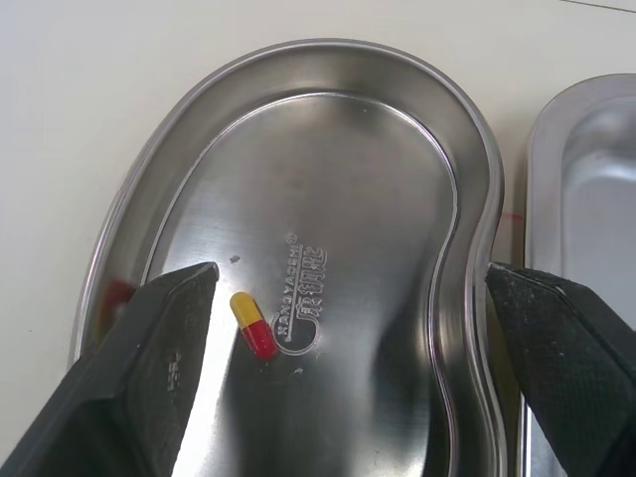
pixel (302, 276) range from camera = 125 mm.
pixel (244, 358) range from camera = 112 mm.
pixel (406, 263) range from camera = 128 mm.
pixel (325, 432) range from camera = 106 mm.
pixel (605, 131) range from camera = 150 mm.
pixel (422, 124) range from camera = 149 mm.
